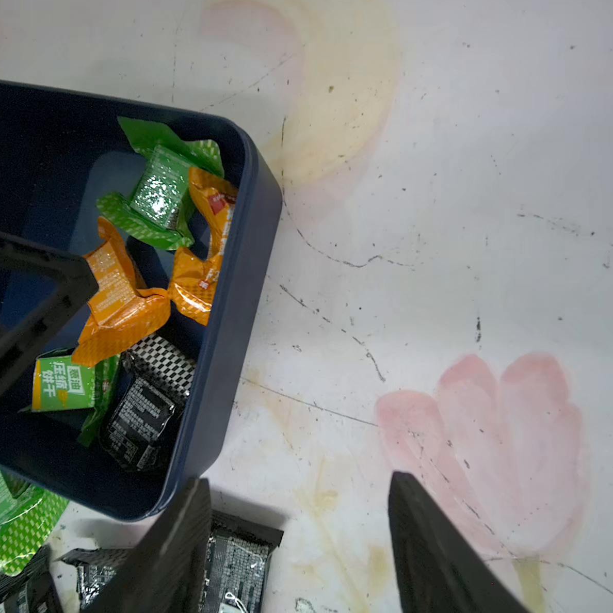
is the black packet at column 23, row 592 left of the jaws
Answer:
Yes.
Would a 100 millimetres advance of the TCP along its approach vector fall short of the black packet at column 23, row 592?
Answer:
No.
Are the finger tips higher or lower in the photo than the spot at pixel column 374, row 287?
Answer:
Lower.
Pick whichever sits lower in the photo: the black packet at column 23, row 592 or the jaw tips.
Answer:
The black packet at column 23, row 592.
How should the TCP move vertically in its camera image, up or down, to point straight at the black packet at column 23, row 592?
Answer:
down
